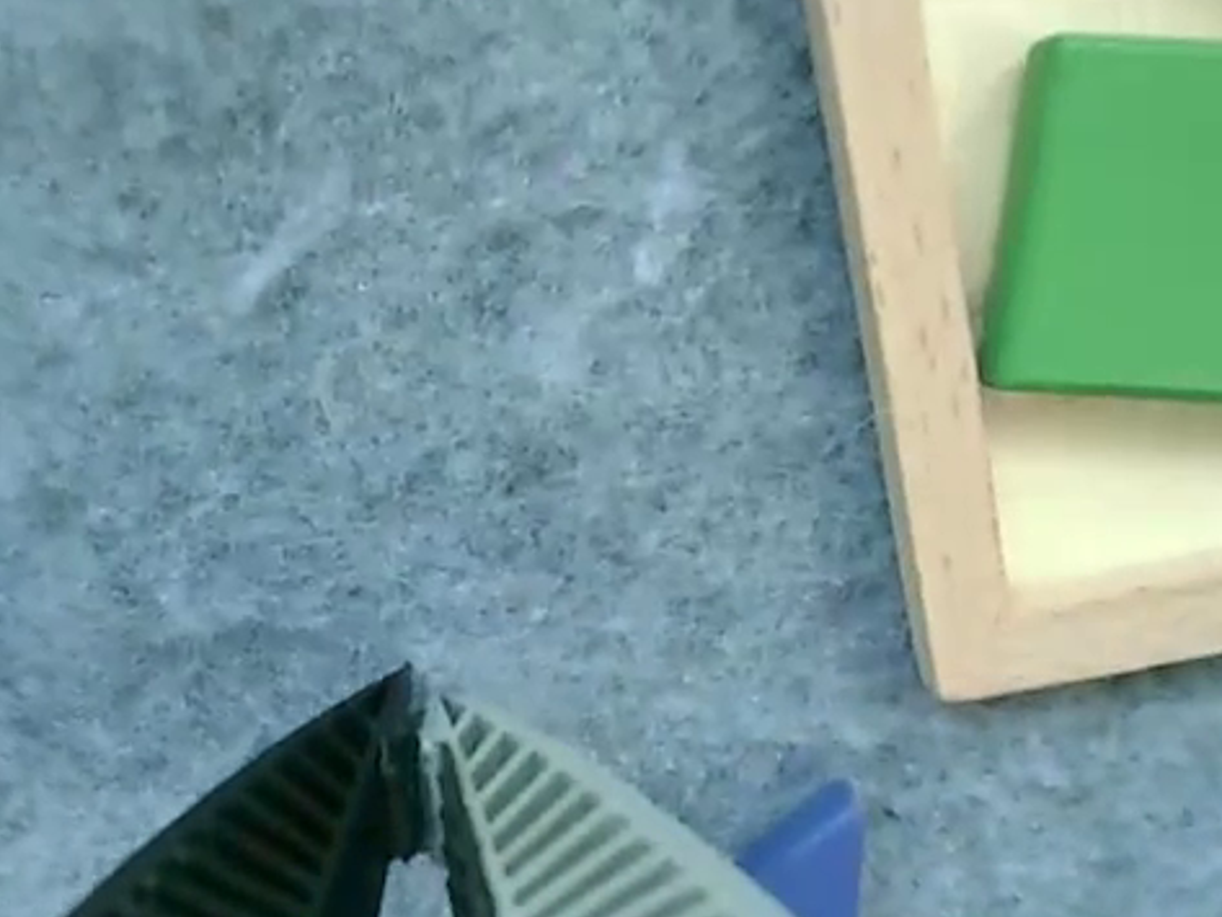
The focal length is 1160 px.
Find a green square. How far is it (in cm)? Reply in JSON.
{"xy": [1153, 244], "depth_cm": 11.9}
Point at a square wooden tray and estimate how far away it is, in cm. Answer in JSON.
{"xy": [1091, 535], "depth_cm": 13.2}
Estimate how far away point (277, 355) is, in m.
0.138
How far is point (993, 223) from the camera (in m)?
0.126
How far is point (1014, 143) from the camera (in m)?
0.123
